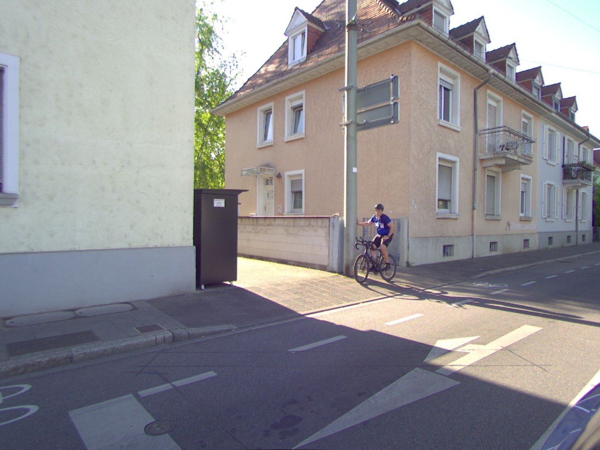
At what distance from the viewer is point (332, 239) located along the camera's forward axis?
396 inches

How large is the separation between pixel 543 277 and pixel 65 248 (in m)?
11.8

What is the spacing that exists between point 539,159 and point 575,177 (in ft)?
16.7

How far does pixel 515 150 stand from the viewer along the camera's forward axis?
603 inches

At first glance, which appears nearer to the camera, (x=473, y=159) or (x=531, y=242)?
(x=473, y=159)

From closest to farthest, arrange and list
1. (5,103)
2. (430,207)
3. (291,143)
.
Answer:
(5,103), (430,207), (291,143)

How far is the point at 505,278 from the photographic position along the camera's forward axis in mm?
10442

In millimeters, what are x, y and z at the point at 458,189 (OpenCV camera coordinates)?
(6052, -1321, 14459)

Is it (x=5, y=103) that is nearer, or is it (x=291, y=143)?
(x=5, y=103)

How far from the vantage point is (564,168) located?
23861 millimetres

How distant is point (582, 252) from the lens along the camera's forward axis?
1875 cm

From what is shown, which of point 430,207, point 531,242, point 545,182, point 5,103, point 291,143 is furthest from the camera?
point 545,182

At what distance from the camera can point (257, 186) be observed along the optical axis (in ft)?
60.9

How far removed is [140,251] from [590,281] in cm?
1118

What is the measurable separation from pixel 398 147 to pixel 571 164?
1790cm

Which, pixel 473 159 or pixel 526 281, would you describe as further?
pixel 473 159

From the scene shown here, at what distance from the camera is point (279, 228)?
1178 cm

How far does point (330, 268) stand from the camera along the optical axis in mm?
10156

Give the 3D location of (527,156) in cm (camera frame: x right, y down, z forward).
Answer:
(975, -285, 1634)

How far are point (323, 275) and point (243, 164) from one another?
1149cm

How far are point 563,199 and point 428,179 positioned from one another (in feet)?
51.4

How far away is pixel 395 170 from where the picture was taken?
41.5 ft

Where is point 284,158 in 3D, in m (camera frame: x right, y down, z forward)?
(-0.72, -2.90, 16.94)
